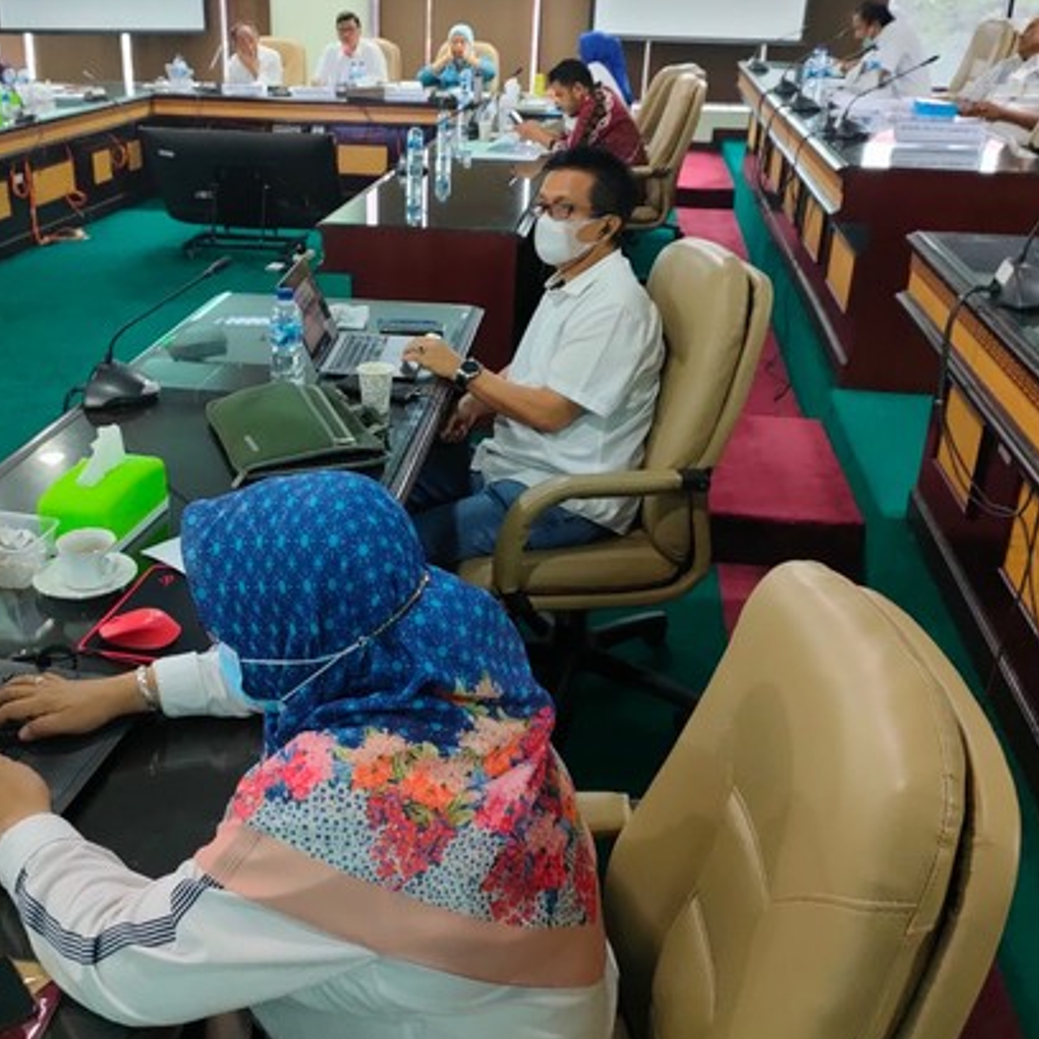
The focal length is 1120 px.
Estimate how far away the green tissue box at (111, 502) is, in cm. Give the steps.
Edges: (39, 497), (168, 497)
Real size parallel to the image plane: about 19.1 cm
Apparent size = 168 - 39 = 129 px
Depth = focal length * real size / apparent size = 1120 * 19.1 / 129 = 165.8 cm
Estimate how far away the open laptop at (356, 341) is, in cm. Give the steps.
Edges: (280, 282), (401, 375)
Real size parallel to the image plane: about 32.6 cm
Apparent size = sqrt((401 - 280)^2 + (375 - 282)^2) = 153 px
Depth = focal length * real size / apparent size = 1120 * 32.6 / 153 = 238.6 cm
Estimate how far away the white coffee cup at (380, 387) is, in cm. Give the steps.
Edges: (385, 361), (385, 421)
Real size parallel to the image plane: about 11.1 cm
Apparent size = 421 - 361 = 60 px
Depth = focal length * real size / apparent size = 1120 * 11.1 / 60 = 207.2 cm
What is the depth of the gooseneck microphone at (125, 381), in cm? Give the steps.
Edges: (220, 257), (121, 413)
Real size parallel to the image plane: about 35.3 cm
Apparent size = sqrt((220 - 121)^2 + (413 - 257)^2) = 185 px
Depth = focal length * real size / apparent size = 1120 * 35.3 / 185 = 213.7 cm
